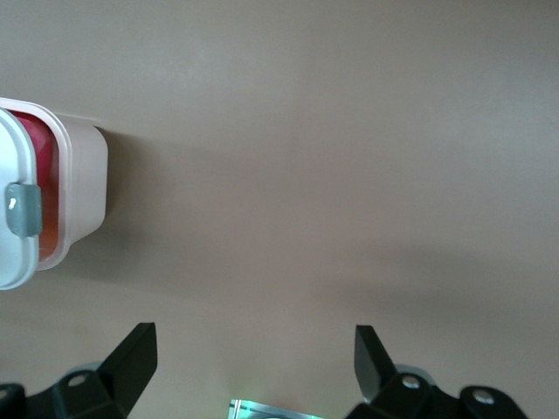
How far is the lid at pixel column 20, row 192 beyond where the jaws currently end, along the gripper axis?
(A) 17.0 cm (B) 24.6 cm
B
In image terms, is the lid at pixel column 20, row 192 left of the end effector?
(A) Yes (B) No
A
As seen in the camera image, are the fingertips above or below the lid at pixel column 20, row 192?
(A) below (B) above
A
